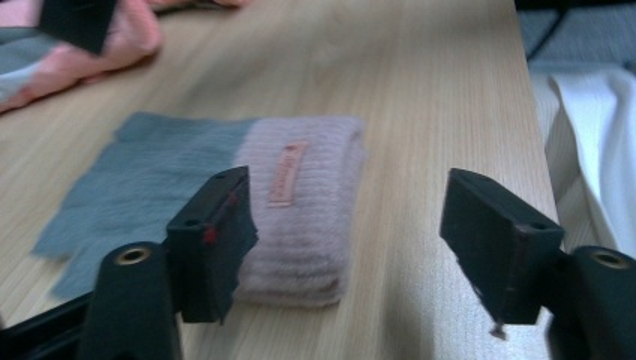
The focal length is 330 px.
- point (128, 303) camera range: 2.1 inches.
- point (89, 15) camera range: 4.9 inches.
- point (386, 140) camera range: 7.1 inches.
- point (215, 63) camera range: 10.0 inches.
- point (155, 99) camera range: 9.4 inches.
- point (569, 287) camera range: 2.5 inches.
